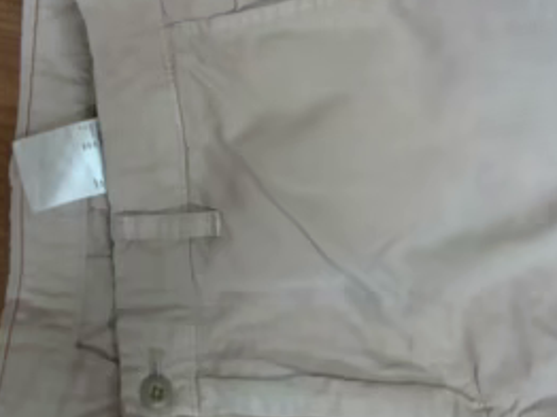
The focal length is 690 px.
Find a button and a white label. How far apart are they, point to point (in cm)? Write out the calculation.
Button: at (154, 390), depth ≈ 36.8 cm
White label: at (60, 158), depth ≈ 35.0 cm
Difference across the image ≈ 12.9 cm
Depth difference = 36.8 - 35.0 = 1.8 cm
Total distance = sqrt(difference across the image^2 + depth difference^2) = sqrt(12.9^2 + 1.8^2) = 13.0 cm
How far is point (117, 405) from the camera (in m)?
0.37
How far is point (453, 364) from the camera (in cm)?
37.3
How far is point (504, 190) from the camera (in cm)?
36.2
